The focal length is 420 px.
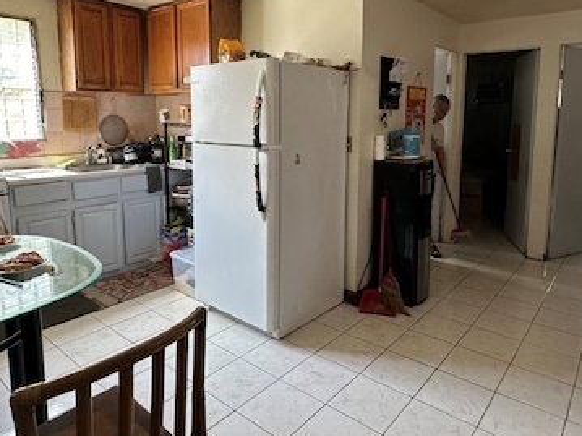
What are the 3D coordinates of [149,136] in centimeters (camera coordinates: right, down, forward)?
(-149, -90, 445)

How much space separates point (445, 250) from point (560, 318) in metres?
1.51

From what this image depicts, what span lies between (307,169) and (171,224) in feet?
6.38

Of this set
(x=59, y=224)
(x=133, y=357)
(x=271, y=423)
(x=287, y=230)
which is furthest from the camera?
(x=59, y=224)

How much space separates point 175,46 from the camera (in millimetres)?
3647

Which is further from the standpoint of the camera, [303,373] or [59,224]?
[59,224]

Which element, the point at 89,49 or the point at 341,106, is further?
the point at 89,49

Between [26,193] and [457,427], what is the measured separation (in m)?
3.20

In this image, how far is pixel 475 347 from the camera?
262 centimetres

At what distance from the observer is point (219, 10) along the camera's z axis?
3.30m

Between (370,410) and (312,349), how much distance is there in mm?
589

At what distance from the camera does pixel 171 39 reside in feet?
12.1

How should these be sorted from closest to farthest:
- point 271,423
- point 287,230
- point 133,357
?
point 133,357 → point 271,423 → point 287,230

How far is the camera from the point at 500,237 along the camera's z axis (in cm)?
480

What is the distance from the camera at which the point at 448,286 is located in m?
3.51

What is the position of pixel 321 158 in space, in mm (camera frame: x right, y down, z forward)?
(215, -421, 2762)

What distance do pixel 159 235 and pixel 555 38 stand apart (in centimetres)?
414

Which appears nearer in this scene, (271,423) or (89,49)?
(271,423)

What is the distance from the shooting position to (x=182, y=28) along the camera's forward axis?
3546mm

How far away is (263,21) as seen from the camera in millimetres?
3303

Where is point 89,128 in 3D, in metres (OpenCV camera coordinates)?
(-1.93, -0.89, 4.04)

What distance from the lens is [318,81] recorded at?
260cm

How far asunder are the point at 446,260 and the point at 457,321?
4.19 ft
